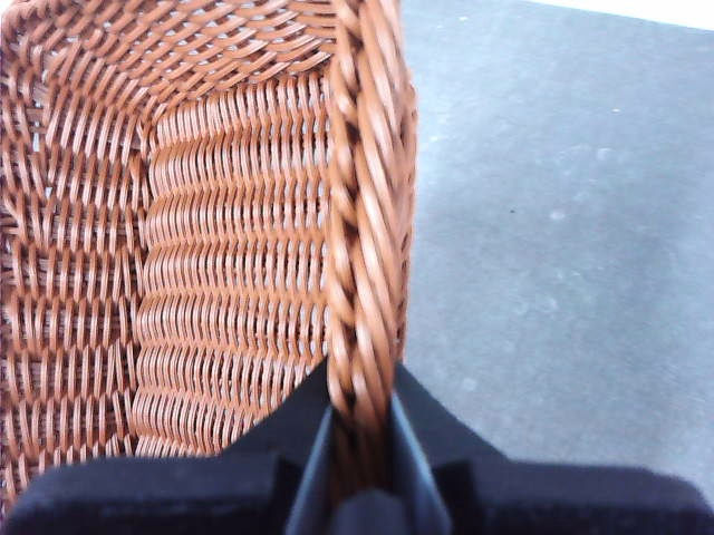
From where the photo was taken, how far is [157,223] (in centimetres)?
23.3

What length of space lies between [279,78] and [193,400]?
0.137 m

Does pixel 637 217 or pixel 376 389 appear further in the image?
pixel 637 217

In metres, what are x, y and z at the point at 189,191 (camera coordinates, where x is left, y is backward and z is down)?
(0.079, -0.226, -0.034)

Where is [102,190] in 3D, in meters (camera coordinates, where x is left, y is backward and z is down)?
(0.116, -0.222, -0.033)

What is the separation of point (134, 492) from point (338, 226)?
57 mm

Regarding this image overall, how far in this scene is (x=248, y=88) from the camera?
8.34 inches

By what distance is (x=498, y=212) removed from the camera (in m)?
0.493

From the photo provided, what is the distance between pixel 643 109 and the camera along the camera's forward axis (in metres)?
0.511

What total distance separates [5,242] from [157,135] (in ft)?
0.263

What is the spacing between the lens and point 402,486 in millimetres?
101

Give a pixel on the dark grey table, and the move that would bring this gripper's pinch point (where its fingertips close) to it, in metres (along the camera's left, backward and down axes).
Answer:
(558, 222), offset (-0.181, -0.341, -0.067)

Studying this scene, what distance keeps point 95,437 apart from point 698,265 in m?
0.460

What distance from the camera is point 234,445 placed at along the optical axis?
0.084 meters

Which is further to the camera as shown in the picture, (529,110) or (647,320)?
(529,110)

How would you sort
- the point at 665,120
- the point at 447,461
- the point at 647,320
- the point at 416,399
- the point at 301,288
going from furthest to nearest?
the point at 665,120, the point at 647,320, the point at 301,288, the point at 416,399, the point at 447,461

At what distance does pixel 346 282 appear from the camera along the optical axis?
95mm

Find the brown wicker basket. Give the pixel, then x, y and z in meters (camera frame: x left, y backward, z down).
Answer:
(222, 222), at (0.061, -0.213, -0.018)

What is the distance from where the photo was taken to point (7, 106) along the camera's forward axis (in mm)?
187
